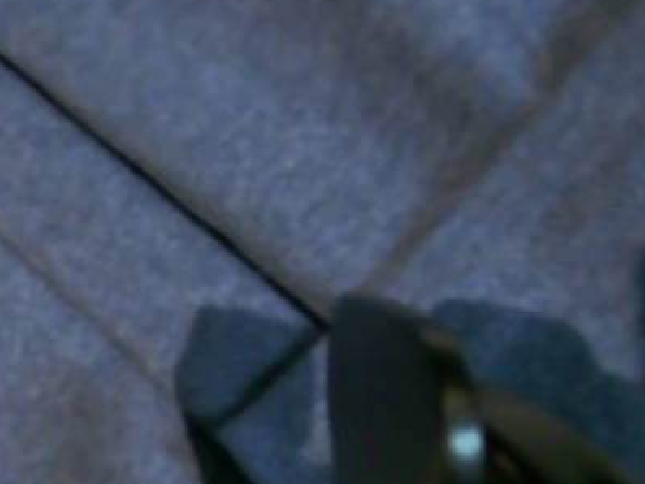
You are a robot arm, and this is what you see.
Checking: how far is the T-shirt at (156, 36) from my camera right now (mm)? It's 210 millimetres away.
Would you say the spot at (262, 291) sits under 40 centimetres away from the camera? Yes.
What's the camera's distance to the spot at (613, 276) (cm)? I'd estimate 17.7 centimetres.
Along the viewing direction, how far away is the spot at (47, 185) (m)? Looks like 0.206 metres.
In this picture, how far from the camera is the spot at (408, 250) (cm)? About 18.2 centimetres from the camera.
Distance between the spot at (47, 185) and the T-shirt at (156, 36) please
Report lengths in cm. Approximately 4.2 centimetres.
